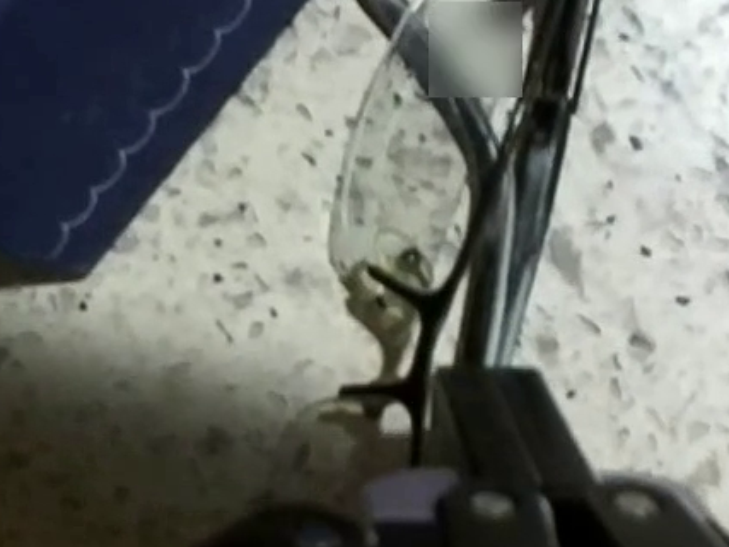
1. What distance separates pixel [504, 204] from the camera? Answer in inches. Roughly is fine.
About 8 inches
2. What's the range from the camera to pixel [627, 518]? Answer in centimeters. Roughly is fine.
About 13 centimeters
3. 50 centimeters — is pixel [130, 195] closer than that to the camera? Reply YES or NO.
YES
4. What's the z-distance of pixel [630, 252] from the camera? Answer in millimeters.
About 214 millimeters
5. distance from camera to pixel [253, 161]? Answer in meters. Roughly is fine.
About 0.22 meters
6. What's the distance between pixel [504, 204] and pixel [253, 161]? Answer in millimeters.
About 50 millimeters
